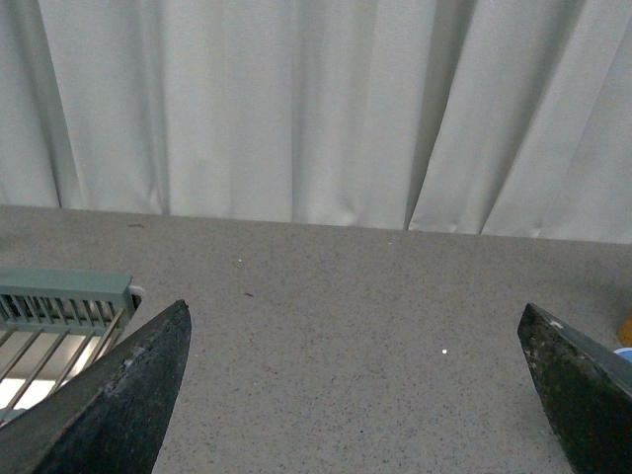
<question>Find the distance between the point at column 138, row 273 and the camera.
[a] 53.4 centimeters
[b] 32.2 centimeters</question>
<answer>a</answer>
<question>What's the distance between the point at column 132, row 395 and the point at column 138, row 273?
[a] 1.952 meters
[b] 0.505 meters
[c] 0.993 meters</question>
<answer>b</answer>
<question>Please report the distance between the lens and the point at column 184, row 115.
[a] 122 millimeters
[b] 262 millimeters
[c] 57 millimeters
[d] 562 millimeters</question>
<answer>d</answer>
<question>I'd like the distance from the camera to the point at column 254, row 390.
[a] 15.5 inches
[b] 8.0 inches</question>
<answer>a</answer>
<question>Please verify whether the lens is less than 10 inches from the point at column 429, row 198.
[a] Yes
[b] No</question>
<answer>b</answer>
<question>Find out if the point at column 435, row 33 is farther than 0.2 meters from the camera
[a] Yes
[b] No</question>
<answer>a</answer>
